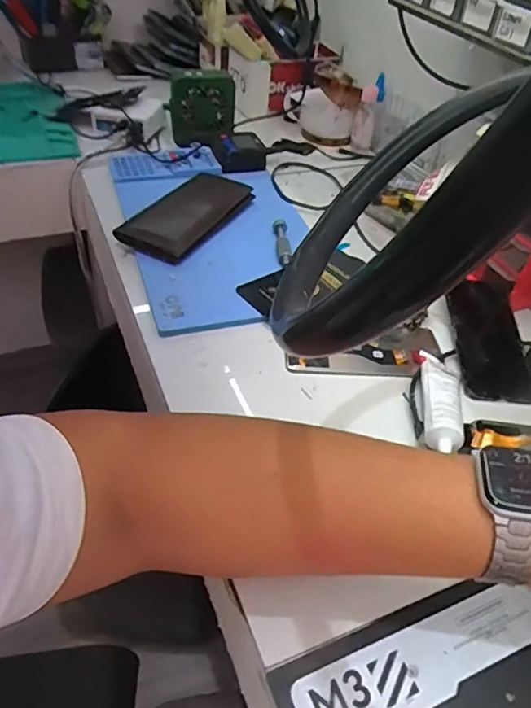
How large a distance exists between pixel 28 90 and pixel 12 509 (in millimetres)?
959

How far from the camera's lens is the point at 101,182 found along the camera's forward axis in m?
0.758

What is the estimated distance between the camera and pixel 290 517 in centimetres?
29.3

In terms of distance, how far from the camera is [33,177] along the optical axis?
0.849 meters

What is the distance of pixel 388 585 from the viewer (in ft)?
1.209

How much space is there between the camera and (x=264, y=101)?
0.960 metres

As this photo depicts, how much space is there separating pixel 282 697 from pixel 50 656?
26.8 centimetres

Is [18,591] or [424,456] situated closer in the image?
[18,591]

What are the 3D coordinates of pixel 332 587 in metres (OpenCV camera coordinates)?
(0.046, 0.160, 0.366)

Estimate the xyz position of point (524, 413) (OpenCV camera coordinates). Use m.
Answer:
(0.236, 0.054, 0.485)

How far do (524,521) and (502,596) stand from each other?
0.391 feet

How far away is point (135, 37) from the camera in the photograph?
1215mm

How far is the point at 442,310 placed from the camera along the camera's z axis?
56.7 centimetres

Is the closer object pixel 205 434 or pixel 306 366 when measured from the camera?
pixel 205 434

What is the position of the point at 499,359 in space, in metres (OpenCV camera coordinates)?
(0.298, 0.007, 0.678)

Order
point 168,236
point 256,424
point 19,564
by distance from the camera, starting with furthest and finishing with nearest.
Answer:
point 168,236
point 256,424
point 19,564

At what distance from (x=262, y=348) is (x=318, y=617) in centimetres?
24.6

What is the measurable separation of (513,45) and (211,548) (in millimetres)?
512

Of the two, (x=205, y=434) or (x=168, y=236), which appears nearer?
(x=205, y=434)

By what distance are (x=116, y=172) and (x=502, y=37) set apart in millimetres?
501

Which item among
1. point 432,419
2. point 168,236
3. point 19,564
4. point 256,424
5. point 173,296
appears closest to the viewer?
point 19,564

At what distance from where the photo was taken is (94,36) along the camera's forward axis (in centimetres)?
111.8

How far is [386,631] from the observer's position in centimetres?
34.0
